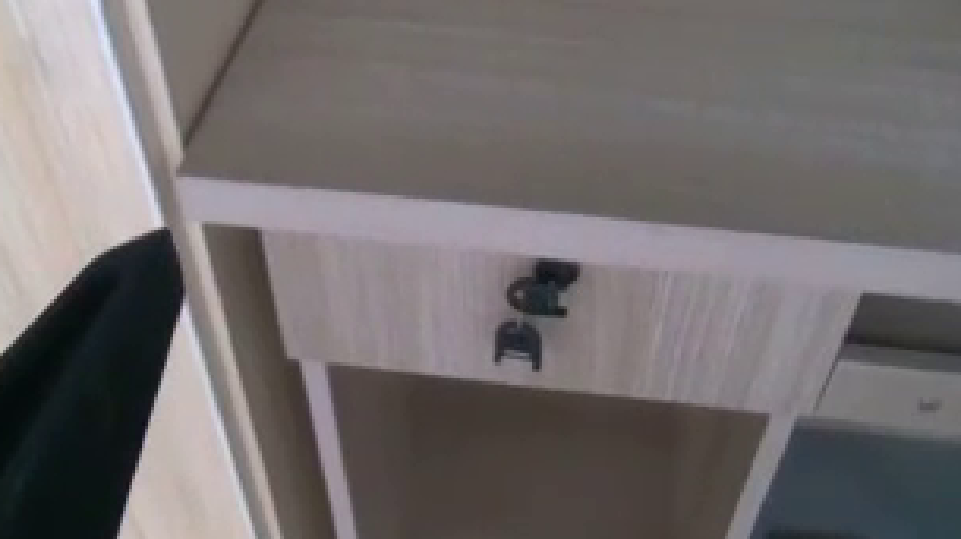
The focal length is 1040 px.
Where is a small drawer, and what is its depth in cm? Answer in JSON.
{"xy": [666, 335], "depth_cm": 48.8}
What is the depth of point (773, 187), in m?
0.438
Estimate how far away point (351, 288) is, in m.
0.490
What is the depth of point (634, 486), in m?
0.931
